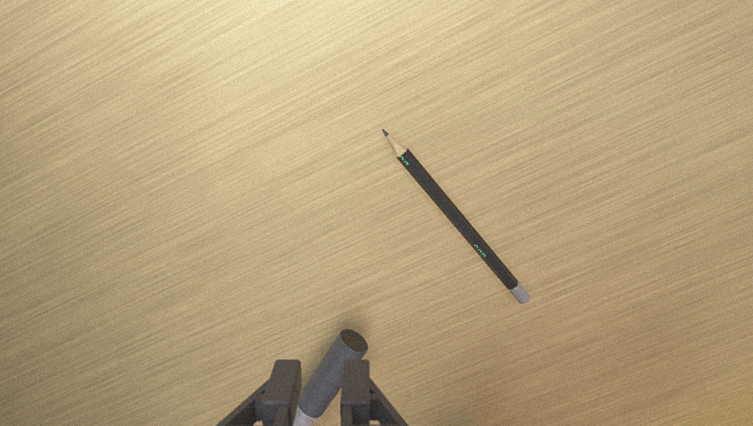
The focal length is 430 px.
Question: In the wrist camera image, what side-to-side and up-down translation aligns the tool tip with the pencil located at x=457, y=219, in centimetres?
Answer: right: 5.7, up: 0.2

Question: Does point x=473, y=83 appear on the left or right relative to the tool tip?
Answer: right

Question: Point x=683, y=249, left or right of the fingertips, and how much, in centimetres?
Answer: right: 18.3

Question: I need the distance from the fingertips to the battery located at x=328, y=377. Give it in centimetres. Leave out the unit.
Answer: 14.1

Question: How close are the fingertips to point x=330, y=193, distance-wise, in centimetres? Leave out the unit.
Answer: 12.5

